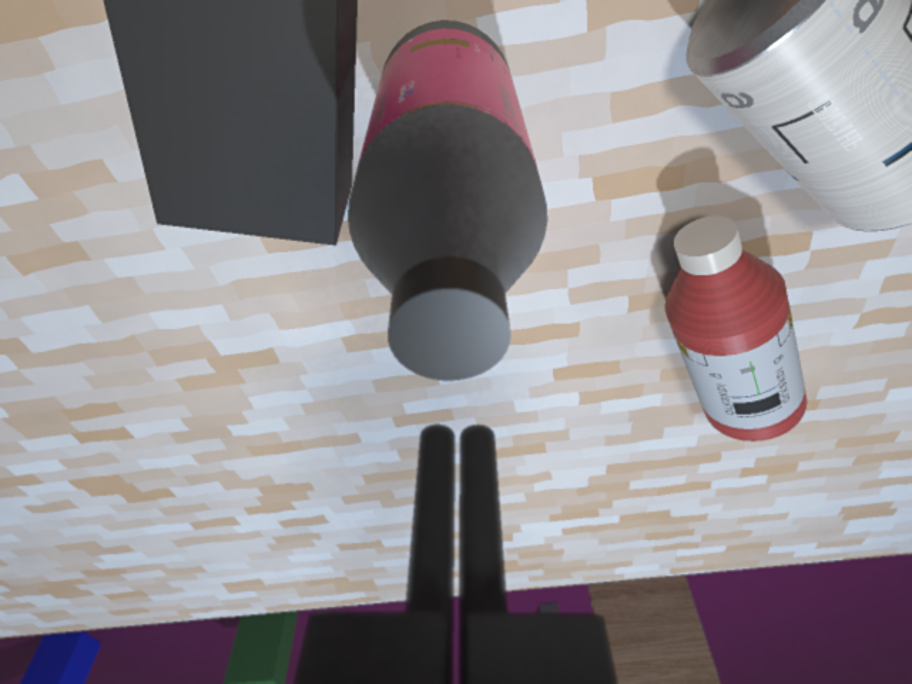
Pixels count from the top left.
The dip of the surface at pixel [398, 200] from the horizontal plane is 62 degrees.
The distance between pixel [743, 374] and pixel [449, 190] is 23 cm.
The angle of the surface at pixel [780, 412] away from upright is 75 degrees.
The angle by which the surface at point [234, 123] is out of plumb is 90 degrees.
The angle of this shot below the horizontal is 47 degrees.
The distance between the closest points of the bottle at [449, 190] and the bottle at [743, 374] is 10 cm.
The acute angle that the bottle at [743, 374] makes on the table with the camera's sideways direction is 61 degrees.
